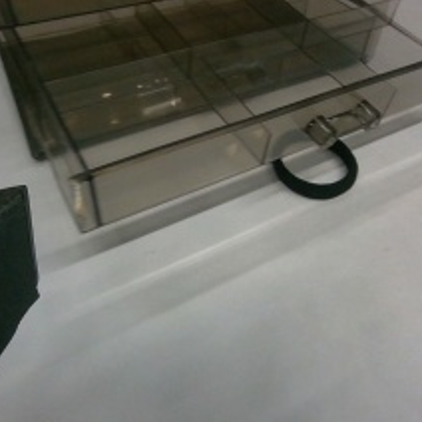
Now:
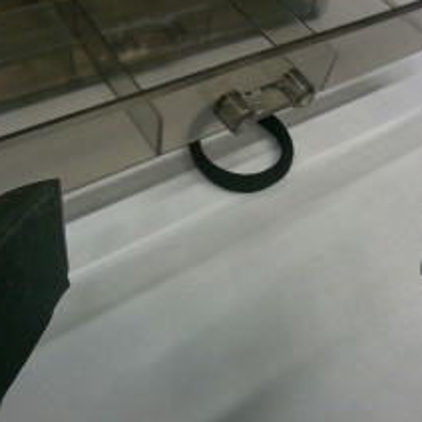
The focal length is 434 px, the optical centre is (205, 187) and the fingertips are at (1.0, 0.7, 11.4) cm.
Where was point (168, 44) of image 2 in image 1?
[249, 84]
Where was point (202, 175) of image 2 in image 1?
[285, 185]
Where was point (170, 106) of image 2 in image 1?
[274, 127]
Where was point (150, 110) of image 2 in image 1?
[262, 129]
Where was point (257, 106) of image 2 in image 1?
[338, 128]
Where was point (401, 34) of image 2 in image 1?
out of view
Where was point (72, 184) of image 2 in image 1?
[193, 187]
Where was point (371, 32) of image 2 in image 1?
[420, 74]
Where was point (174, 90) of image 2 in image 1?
[276, 116]
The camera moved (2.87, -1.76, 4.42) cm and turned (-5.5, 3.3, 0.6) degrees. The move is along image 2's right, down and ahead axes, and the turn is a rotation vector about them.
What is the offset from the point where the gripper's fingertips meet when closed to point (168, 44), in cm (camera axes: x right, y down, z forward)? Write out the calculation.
Match in image 1: (249, 84)
Lens distortion: small
With the camera's turn undone = (249, 84) rotated by (5.5, -3.3, -0.6) degrees = (223, 39)
Shift in x = 223 - 168 = 55 px
Pixels from centre = 223 - 205 = 18 px
Depth = (focal length * move right - pixels from centre * move ahead) / shift = (434 * 2.87 - 18 * 4.42) / 55 = (1245.58 - 79.56) / 55 = 1166.02 / 55 = 21.2 cm
Right of the camera = (x - centre x) * depth / focal length = (168 - 205) * 21.2 / 434 = -1.8 cm
Down from the camera = (y - centre y) * depth / focal length = (44 - 187) * 21.2 / 434 = -7.0 cm
Offset = (right, down, depth) - fingertips = (-1.8, -7.0, 21.2) - (1.0, 0.7, 11.4) = (-2.8, -7.7, 9.8) cm
Between the fingers? no
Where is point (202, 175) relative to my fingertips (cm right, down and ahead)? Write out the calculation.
Match in image 1: (285, 185)
Lens distortion: small
With the camera's turn undone = (285, 185) rotated by (5.5, -3.3, -0.6) degrees = (259, 143)
Shift in x = 259 - 202 = 57 px
Pixels from centre = 259 - 205 = 54 px
Depth = (focal length * move right - pixels from centre * move ahead) / shift = (434 * 2.87 - 54 * 4.42) / 57 = (1245.58 - 238.68) / 57 = 1006.9 / 57 = 17.7 cm
Right of the camera = (x - centre x) * depth / focal length = (202 - 205) * 17.7 / 434 = -0.1 cm
Down from the camera = (y - centre y) * depth / focal length = (175 - 187) * 17.7 / 434 = -0.5 cm
Offset = (right, down, depth) - fingertips = (-0.1, -0.5, 17.7) - (1.0, 0.7, 11.4) = (-1.1, -1.2, 6.3) cm
Between the fingers? no
